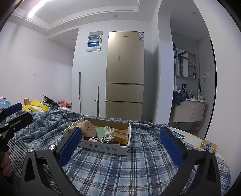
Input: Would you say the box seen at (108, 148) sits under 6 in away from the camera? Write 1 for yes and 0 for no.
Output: 0
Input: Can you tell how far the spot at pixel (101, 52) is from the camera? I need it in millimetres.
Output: ~1667 mm.
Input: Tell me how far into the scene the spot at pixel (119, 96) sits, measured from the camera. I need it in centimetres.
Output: ~127.1 cm.
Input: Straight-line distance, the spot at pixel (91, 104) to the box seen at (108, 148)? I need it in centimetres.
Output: ~169.2 cm.
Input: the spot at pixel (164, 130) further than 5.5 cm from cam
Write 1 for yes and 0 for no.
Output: 1
